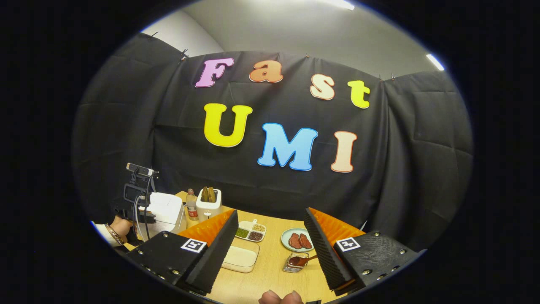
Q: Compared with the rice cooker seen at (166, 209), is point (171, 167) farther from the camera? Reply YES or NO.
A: YES.
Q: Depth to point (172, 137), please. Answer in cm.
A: 78.5 cm, roughly.
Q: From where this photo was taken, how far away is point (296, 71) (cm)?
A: The camera is 78.2 cm from point (296, 71).
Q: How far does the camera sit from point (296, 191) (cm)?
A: Somewhere near 85.7 cm.
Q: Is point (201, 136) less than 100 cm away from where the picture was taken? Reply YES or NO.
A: YES.
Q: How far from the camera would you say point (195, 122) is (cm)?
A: I'd estimate 78.3 cm.
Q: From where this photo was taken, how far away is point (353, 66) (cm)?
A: Looks like 77.1 cm.
